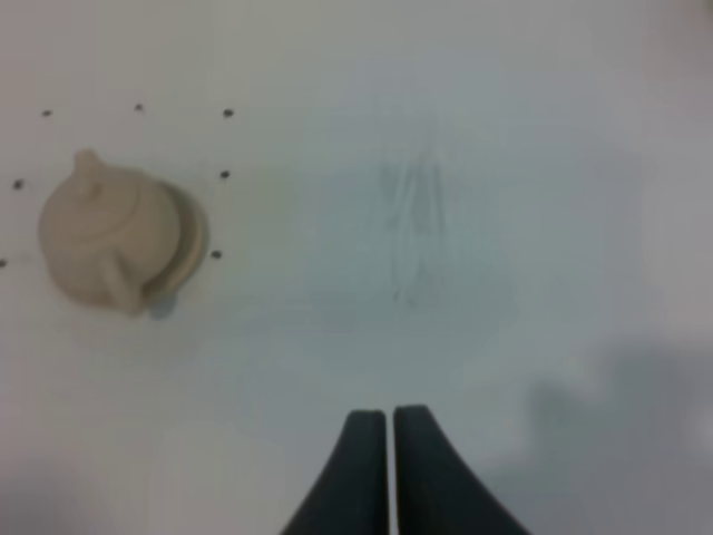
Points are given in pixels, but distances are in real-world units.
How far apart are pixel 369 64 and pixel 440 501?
20.58 inches

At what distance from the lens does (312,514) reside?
0.084 metres

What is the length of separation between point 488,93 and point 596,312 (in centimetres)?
20.3

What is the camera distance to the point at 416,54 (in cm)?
57.1

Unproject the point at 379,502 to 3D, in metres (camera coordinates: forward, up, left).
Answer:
(0.093, -0.032, -0.003)

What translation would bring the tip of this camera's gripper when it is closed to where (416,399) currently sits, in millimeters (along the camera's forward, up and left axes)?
(305, -52, -33)

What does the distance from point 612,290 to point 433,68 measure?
0.768 feet

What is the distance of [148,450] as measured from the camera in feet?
1.369

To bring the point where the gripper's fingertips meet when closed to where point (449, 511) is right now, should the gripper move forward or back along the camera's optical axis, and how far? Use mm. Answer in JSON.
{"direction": "back", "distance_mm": 37}

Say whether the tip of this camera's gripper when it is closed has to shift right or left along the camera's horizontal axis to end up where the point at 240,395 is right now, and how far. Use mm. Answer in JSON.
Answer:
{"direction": "left", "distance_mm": 78}

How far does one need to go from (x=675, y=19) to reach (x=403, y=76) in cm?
23.4

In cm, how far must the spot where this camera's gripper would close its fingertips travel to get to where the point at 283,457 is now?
30.6

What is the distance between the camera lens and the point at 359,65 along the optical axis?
0.568 m

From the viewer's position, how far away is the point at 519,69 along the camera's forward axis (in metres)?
0.557

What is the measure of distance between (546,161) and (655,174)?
7.8cm

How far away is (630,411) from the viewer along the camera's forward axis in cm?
41.6

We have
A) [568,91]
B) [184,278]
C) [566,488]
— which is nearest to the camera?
[566,488]

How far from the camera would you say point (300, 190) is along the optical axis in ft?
1.674

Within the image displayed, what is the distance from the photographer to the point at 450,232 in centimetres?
48.6

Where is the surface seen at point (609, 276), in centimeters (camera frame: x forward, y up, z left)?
(46.3, -0.5, -17.0)

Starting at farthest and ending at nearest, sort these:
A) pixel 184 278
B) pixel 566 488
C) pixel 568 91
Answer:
pixel 568 91 > pixel 184 278 > pixel 566 488

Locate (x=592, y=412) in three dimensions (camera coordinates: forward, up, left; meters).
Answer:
(0.416, -0.088, -0.142)

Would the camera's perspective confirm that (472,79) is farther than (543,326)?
Yes

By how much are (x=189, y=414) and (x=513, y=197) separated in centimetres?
27.1

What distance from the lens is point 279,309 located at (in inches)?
18.20

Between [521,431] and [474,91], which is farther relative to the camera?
[474,91]

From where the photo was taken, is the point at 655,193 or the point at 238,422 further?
the point at 655,193
